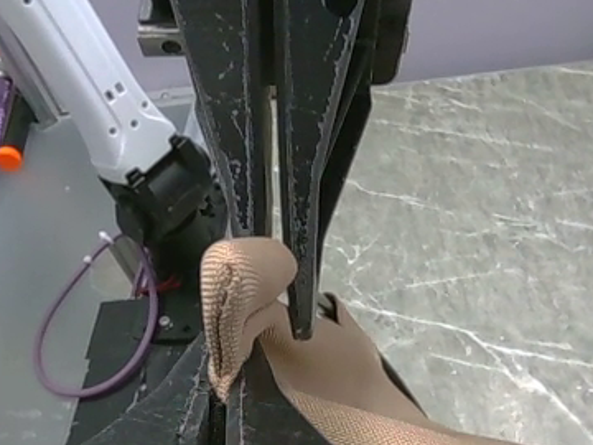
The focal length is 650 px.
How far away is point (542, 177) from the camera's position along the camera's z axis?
641 millimetres

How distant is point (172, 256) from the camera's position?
0.600 metres

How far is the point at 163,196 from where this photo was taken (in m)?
0.534

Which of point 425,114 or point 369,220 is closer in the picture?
point 369,220

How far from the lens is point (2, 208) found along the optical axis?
0.763 meters

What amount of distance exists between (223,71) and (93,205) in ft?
2.079

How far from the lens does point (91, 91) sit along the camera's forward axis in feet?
1.579

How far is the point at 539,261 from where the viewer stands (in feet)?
1.892

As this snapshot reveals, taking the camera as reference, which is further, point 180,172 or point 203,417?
point 180,172

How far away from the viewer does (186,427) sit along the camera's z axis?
0.087m

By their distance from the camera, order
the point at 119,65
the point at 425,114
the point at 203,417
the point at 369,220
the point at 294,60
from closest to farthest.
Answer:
1. the point at 203,417
2. the point at 294,60
3. the point at 119,65
4. the point at 369,220
5. the point at 425,114

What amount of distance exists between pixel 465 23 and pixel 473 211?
252mm

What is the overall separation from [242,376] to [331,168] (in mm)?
85

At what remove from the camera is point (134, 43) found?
814mm

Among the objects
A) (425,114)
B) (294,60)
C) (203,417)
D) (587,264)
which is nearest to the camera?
(203,417)

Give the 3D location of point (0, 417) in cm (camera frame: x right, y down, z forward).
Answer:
(-27.0, 17.8, 56.3)

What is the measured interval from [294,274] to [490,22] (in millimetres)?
690

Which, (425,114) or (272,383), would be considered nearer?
(272,383)

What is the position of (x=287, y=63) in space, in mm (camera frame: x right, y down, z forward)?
(-2, -33, 140)

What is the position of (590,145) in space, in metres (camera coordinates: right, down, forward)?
(0.286, -0.074, 0.658)

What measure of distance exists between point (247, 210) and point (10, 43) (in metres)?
0.735

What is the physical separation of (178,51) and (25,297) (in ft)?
1.776

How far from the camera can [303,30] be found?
13.7 cm
